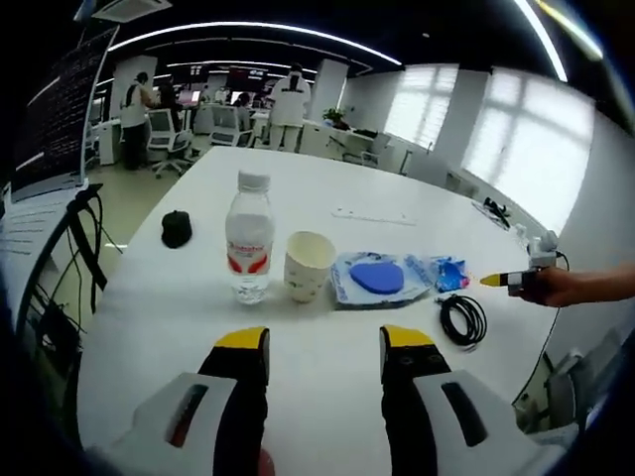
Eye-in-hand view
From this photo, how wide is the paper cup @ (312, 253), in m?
Close to 0.056 m.
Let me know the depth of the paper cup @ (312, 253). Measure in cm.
Somewhere near 27.8 cm.
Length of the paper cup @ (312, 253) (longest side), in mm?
I'd say 97 mm.
